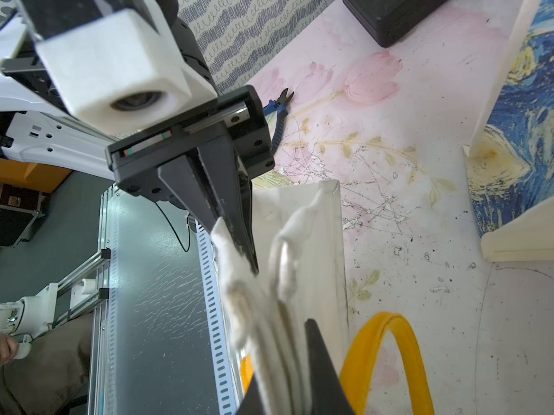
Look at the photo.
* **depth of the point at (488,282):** 27.1 cm
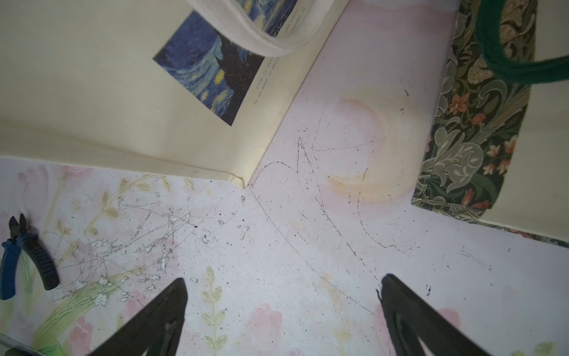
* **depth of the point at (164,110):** 12.9 cm
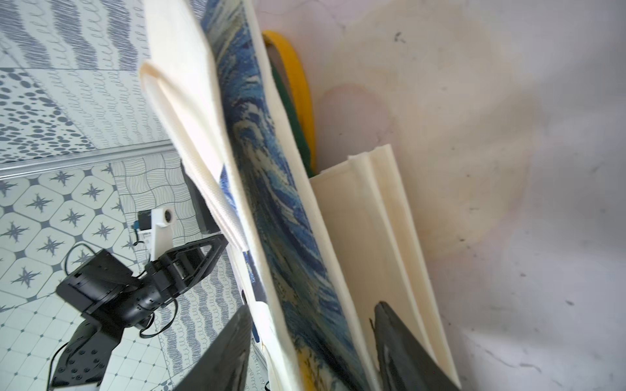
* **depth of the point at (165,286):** 32.8 cm
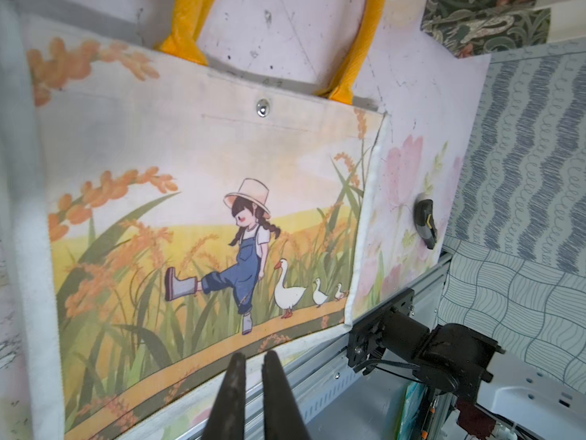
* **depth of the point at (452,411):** 123.0 cm
